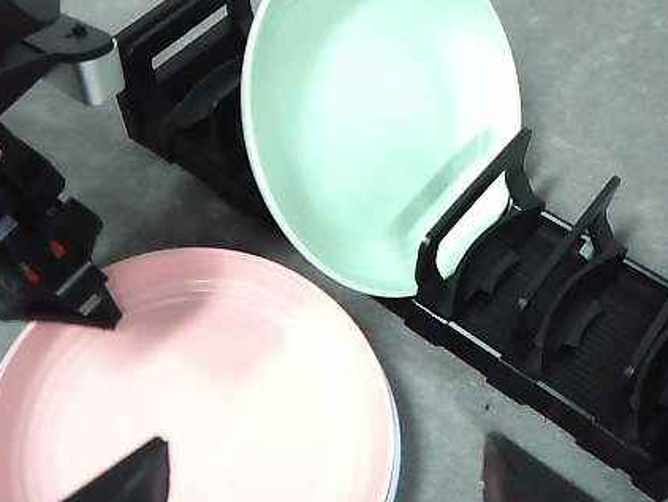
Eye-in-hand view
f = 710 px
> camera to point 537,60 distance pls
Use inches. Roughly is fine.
22
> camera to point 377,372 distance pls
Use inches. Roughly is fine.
15
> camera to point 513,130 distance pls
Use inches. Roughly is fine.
18
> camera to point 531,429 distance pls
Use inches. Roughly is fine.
15
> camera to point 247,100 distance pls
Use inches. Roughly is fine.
13
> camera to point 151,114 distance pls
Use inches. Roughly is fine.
18
